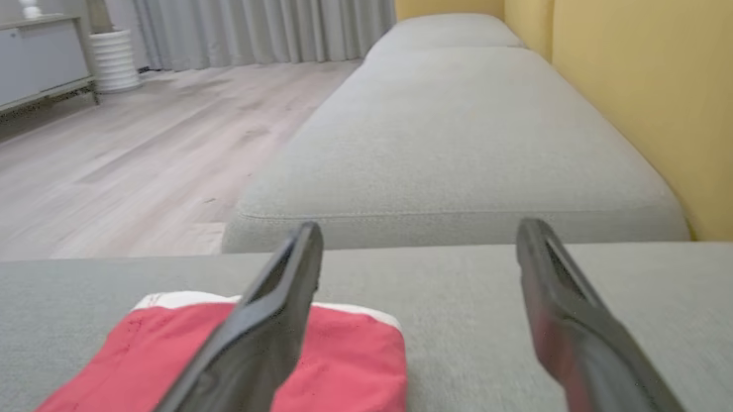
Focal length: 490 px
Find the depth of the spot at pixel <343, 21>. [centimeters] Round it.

352 cm

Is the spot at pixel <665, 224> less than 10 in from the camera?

no

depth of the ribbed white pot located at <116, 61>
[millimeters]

3085 mm

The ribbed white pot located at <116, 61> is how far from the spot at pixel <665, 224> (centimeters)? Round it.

328 cm

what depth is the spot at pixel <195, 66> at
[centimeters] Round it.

382 cm

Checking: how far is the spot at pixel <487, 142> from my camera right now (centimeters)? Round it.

65 cm

